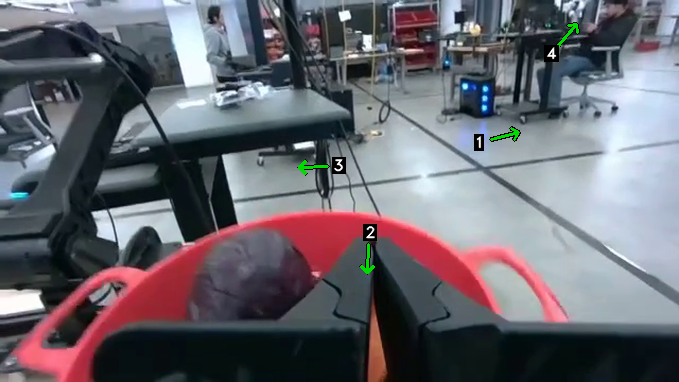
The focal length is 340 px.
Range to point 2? Approximately 0.08 metres.
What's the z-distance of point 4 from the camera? The camera is 3.57 metres from point 4.
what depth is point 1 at Maybe 3.28 metres.
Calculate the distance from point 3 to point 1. Close to 2.11 metres.
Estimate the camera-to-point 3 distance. The camera is 2.92 metres from point 3.
